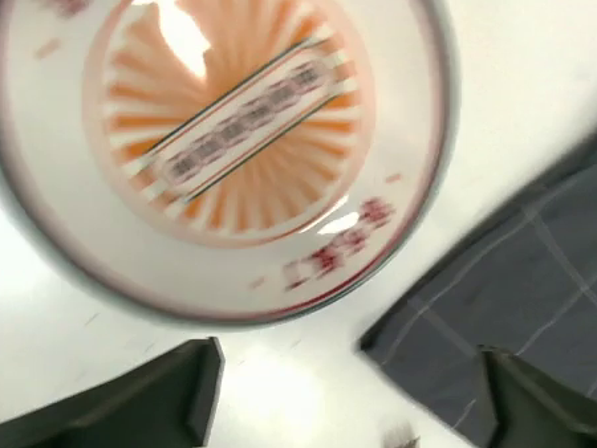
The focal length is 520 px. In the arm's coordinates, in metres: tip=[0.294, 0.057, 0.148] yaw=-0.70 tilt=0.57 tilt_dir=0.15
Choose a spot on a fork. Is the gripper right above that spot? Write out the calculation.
Fork: at (398, 444)
Going straight down, the gripper lands at: (250, 217)
Error right in the image ≈ 0.091 m
Error up in the image ≈ -0.185 m
Image right, in the arm's axes = (cos(yaw), sin(yaw)) = (cos(-0.70), sin(-0.70)) = (0.765, -0.644)
Image up, in the arm's axes = (-sin(yaw), cos(yaw)) = (0.644, 0.765)
Move = error right × image right + error up × image up = 0.091 × (0.765, -0.644) + (-0.185) × (0.644, 0.765) = (-0.050, -0.200) m
Target = tip + move = (0.294, 0.057) + (-0.050, -0.200) = (0.244, -0.143) m
Distance to move = √((-0.050)² + (-0.200)²) = 0.206 m
Lined up (within 0.02 m)? 0.206 ≥ 0.02, so no
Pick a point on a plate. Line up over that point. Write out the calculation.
Plate: at (224, 142)
Going straight down, the gripper lands at: (250, 217)
Error right in the image ≈ -0.009 m
Error up in the image ≈ 0.038 m
Image right, in the arm's axes = (cos(yaw), sin(yaw)) = (cos(-0.70), sin(-0.70)) = (0.765, -0.644)
Image up, in the arm's axes = (-sin(yaw), cos(yaw)) = (0.644, 0.765)
Move = error right × image right + error up × image up = -0.009 × (0.765, -0.644) + 0.038 × (0.644, 0.765) = (0.018, 0.035) m
Target = tip + move = (0.294, 0.057) + (0.018, 0.035) = (0.312, 0.092) m
Distance to move = √(0.018² + 0.035²) = 0.039 m
Lined up to begin with (within 0.02 m)? 0.039 ≥ 0.02, so no
